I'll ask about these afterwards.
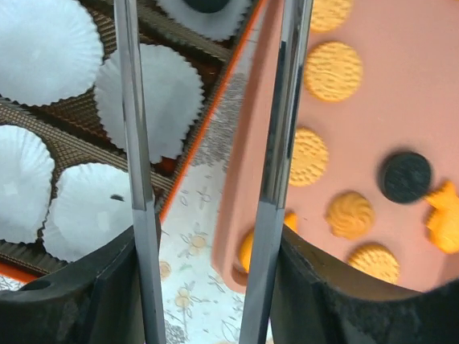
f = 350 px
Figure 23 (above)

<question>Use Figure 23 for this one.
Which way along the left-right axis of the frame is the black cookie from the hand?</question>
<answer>right</answer>
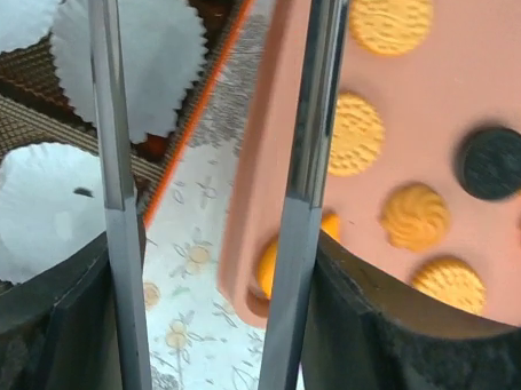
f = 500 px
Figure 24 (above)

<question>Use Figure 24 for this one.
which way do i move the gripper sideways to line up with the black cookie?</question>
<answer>right</answer>
